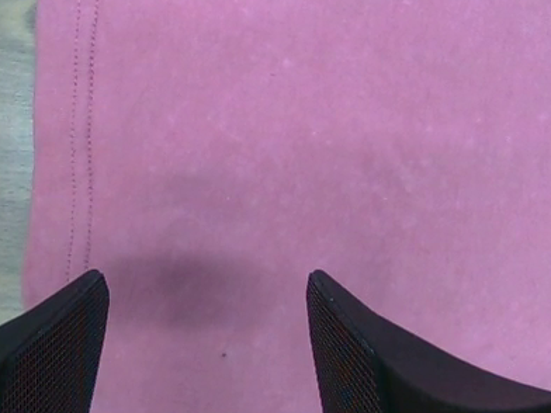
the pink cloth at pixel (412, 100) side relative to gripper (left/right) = right
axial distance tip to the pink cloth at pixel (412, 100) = 73 mm
